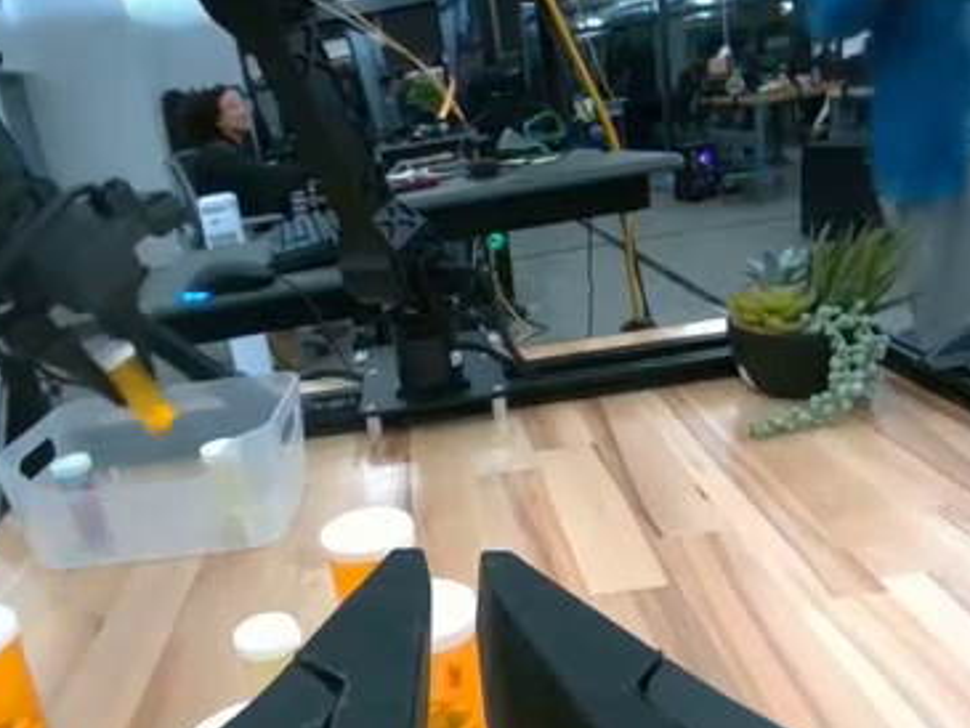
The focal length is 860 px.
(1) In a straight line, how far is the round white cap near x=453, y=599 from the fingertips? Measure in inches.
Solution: The distance from the fingertips to the round white cap near x=453, y=599 is 9.7 inches.
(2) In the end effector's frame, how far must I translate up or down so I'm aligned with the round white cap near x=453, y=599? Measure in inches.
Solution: In the gripper's own frame, the vertical correction needed to align with the round white cap near x=453, y=599 is 5.1 inches down.
